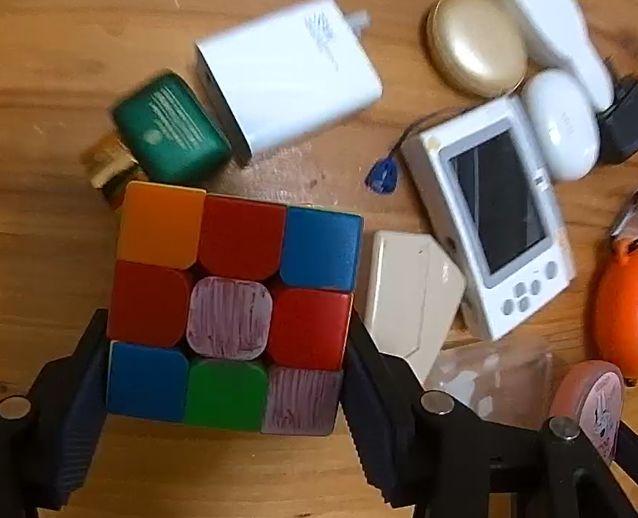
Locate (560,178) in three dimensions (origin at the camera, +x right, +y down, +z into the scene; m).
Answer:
(0.120, -0.034, 0.197)

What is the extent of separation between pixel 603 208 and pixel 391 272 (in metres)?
0.157

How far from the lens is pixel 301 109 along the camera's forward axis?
14.7 cm

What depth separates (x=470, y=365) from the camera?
198 millimetres

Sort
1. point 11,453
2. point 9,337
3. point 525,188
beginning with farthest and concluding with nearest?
point 525,188 → point 9,337 → point 11,453

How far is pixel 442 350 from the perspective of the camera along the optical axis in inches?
7.63

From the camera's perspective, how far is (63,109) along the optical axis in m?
0.148

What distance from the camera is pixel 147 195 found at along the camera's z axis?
93 millimetres

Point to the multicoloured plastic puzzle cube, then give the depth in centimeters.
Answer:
[231, 314], 9.8 centimeters

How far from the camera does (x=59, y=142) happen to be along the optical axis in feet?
0.488

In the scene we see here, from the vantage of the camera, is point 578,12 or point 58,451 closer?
point 58,451

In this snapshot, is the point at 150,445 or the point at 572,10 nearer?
the point at 150,445

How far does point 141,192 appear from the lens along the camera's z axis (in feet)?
0.305

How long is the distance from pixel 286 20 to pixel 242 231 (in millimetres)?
90

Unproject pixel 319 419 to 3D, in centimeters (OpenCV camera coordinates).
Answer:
(0.1, 3.8, 10.2)

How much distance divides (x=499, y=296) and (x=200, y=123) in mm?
130

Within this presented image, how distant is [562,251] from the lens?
0.182 metres

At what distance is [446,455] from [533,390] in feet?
0.556
